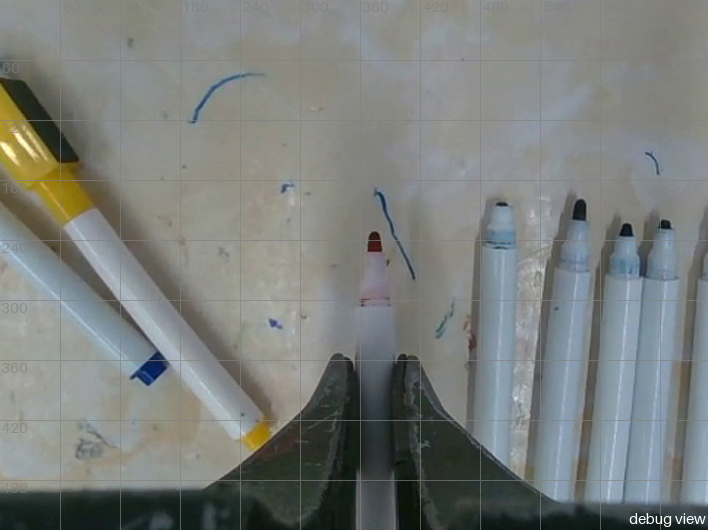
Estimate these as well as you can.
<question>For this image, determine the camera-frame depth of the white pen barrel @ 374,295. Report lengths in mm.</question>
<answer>144</answer>
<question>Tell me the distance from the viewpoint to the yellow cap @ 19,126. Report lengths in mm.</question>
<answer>148</answer>
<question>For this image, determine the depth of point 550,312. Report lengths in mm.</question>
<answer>156</answer>
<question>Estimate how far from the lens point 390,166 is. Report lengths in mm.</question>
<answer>156</answer>
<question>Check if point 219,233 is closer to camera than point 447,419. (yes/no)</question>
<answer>No</answer>
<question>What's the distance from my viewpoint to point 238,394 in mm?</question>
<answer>166</answer>
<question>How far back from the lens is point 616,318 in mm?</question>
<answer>153</answer>
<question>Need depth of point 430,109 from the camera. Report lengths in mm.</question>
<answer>153</answer>
